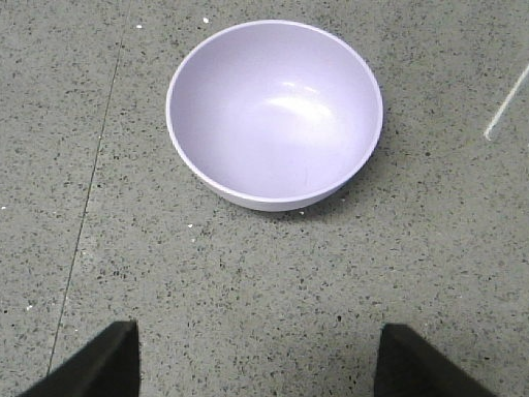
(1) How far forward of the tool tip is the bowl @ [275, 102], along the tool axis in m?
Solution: 0.271 metres or so.
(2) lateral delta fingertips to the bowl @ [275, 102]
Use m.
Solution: 0.012 metres to the right, approximately.
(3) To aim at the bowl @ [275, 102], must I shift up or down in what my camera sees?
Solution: Head up to aim at the bowl @ [275, 102].
